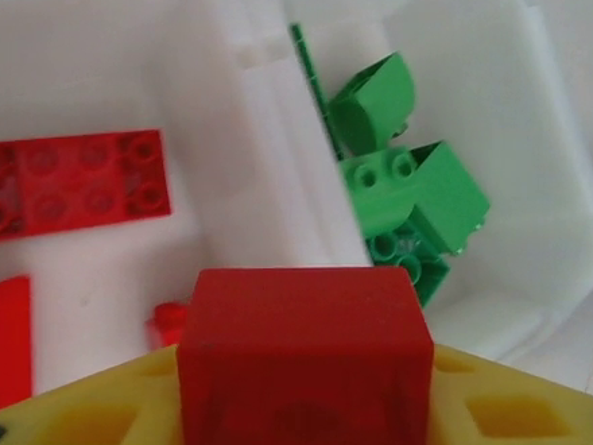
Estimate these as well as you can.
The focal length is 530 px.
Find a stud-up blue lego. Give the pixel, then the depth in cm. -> I can't see the stud-up blue lego here.
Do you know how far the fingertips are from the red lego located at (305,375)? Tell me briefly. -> Looks like 3 centimetres.
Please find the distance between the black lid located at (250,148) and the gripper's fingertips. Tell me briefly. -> I can't see the black lid here.
